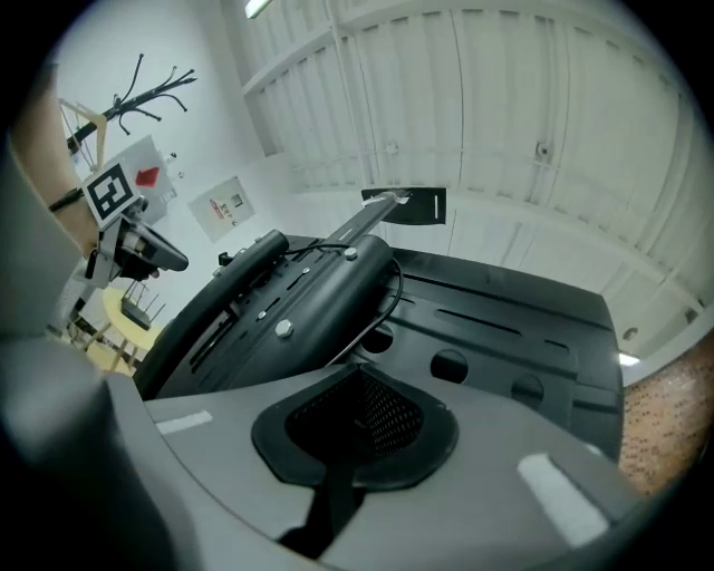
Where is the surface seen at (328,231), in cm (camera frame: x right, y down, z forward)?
(-46.9, -79.1, 250.3)

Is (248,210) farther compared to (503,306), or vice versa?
(248,210)

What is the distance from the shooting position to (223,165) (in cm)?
128.8

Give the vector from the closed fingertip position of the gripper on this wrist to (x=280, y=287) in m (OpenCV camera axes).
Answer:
(-0.108, -0.046, 0.127)

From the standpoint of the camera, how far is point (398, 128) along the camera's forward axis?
1057 millimetres

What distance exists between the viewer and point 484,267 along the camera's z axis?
0.994 feet

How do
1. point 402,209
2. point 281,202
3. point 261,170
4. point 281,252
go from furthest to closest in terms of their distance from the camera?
point 281,202 > point 261,170 > point 402,209 > point 281,252

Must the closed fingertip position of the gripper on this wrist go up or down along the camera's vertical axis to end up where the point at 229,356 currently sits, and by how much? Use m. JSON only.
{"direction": "down", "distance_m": 0.035}

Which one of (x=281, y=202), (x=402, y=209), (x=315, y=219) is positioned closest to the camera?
(x=402, y=209)

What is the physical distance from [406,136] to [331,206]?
1.274 m

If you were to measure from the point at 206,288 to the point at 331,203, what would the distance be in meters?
2.120

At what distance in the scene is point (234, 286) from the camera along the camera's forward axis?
23.6cm

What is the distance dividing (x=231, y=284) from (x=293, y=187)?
2.281 meters

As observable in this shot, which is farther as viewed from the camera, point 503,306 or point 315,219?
point 315,219

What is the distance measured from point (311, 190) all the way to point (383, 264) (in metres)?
2.209

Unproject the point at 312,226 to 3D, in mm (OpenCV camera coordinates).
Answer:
(-751, -911, 2614)

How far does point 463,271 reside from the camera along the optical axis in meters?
0.301

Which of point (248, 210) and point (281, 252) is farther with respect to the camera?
point (248, 210)

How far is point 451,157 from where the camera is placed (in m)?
1.030

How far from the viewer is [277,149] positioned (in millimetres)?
1764

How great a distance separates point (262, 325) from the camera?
0.609 ft

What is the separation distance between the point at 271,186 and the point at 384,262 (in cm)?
222.4

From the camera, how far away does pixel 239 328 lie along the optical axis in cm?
19.3

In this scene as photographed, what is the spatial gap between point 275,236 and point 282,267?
60 millimetres

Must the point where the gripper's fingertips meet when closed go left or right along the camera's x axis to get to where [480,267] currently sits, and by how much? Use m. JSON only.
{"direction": "right", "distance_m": 0.259}

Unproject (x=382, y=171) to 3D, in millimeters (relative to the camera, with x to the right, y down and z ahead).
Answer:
(218, -1059, 1417)

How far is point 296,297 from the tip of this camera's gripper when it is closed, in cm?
12.9
